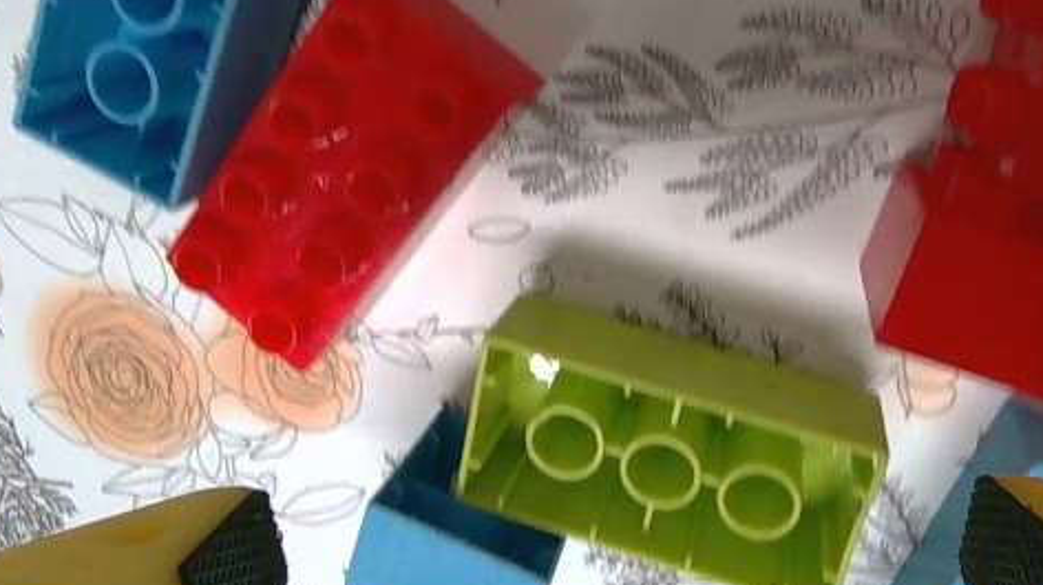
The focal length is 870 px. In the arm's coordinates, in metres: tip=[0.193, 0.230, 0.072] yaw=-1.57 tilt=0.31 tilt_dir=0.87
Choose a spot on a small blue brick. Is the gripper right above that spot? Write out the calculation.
Small blue brick: at (440, 548)
Spot straight below the gripper: (688, 346)
Error right in the picture: about -0.037 m
Error up in the picture: about -0.031 m
Picture right, in the arm's axes = (cos(yaw), sin(yaw)) = (cos(-1.57), sin(-1.57)) = (0.001, -1.000)
Picture up, in the arm's axes = (-sin(yaw), cos(yaw)) = (1.000, 0.001)
Move = error right * picture right + error up * picture up = -0.037 * (0.001, -1.000) + (-0.031) * (1.000, 0.001) = (-0.031, 0.037) m
Goal = tip + move = (0.193, 0.230) + (-0.031, 0.037) = (0.162, 0.267) m
Distance to move = sqrt((-0.031)^2 + 0.037^2) = 0.048 m
Lined up (within 0.02 m)? 0.048 >= 0.02, so no
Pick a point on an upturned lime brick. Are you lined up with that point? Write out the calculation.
Upturned lime brick: at (672, 449)
Spot straight below the gripper: (688, 346)
Error right in the picture: about -0.003 m
Error up in the picture: about -0.020 m
Picture right, in the arm's axes = (cos(yaw), sin(yaw)) = (cos(-1.57), sin(-1.57)) = (0.001, -1.000)
Picture up, in the arm's axes = (-sin(yaw), cos(yaw)) = (1.000, 0.001)
Move = error right * picture right + error up * picture up = -0.003 * (0.001, -1.000) + (-0.020) * (1.000, 0.001) = (-0.020, 0.003) m
Goal = tip + move = (0.193, 0.230) + (-0.020, 0.003) = (0.173, 0.233) m
Distance to move = sqrt((-0.020)^2 + 0.003^2) = 0.02022 m
Lined up (within 0.02 m)? 0.02022 >= 0.02, so no
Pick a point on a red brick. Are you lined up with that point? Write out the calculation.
Red brick: at (352, 162)
Spot straight below the gripper: (688, 346)
Error right in the picture: about -0.053 m
Error up in the picture: about 0.030 m
Picture right, in the arm's axes = (cos(yaw), sin(yaw)) = (cos(-1.57), sin(-1.57)) = (0.001, -1.000)
Picture up, in the arm's axes = (-sin(yaw), cos(yaw)) = (1.000, 0.001)
Move = error right * picture right + error up * picture up = -0.053 * (0.001, -1.000) + 0.030 * (1.000, 0.001) = (0.030, 0.053) m
Goal = tip + move = (0.193, 0.230) + (0.030, 0.053) = (0.223, 0.283) m
Distance to move = sqrt(0.030^2 + 0.053^2) = 0.061 m
Lined up (within 0.02 m)? 0.061 >= 0.02, so no
